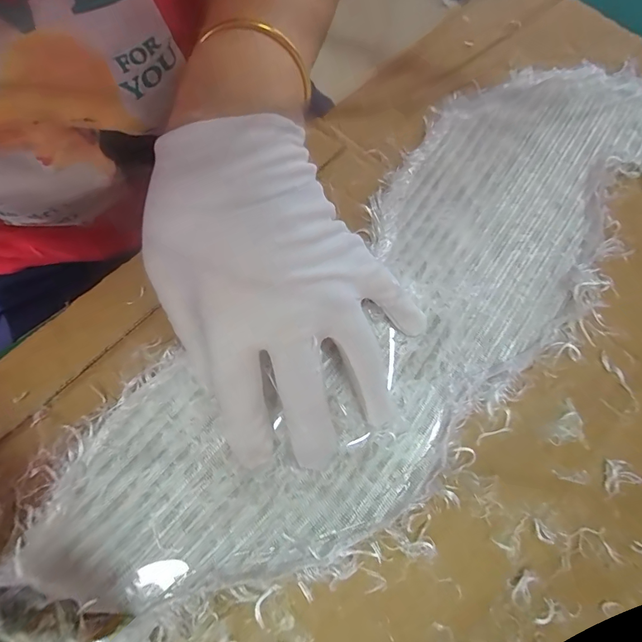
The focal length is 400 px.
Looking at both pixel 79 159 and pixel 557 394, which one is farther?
pixel 79 159

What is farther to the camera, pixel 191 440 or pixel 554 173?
pixel 554 173

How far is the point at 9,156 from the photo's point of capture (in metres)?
0.21

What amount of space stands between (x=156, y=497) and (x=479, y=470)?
151 mm

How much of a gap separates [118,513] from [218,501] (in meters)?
0.04

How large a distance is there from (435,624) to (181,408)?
0.15 m

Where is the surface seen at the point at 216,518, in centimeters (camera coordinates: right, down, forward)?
(-4.8, 8.9, 19.0)

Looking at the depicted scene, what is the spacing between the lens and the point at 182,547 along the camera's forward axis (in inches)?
7.32

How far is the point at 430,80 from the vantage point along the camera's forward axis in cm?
31.2

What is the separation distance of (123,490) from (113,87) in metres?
0.20

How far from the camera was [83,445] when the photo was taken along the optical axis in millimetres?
192

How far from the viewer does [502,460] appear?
19.6 cm

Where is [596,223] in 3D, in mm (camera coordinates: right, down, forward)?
(154, -56, 218)

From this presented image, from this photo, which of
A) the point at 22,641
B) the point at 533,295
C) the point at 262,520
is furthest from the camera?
the point at 533,295

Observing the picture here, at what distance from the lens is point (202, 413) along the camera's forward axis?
20.2 centimetres

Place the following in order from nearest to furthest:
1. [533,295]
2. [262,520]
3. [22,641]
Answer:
1. [22,641]
2. [262,520]
3. [533,295]

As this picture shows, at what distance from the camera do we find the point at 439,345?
0.690 ft

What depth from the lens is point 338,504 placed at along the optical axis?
7.50 inches

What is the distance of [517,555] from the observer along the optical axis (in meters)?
0.18

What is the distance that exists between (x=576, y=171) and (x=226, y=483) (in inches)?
10.22

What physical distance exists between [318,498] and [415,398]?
66 millimetres

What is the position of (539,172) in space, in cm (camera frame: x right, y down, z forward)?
(13.2, -9.1, 23.2)

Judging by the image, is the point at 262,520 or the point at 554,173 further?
the point at 554,173
